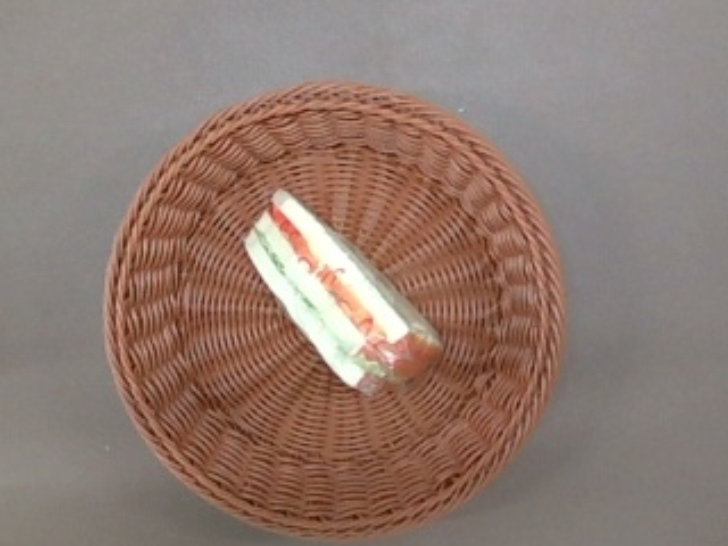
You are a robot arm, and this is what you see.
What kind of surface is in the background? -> a plain greyish surface
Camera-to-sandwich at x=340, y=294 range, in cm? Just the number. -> 51.0
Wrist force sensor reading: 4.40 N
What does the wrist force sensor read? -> The wrist force sensor reads 4.40 N.
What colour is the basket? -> reddish brown
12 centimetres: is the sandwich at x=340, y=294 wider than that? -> no
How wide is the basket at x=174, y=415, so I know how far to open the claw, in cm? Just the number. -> 29.2
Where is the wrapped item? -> inside the round woven basket
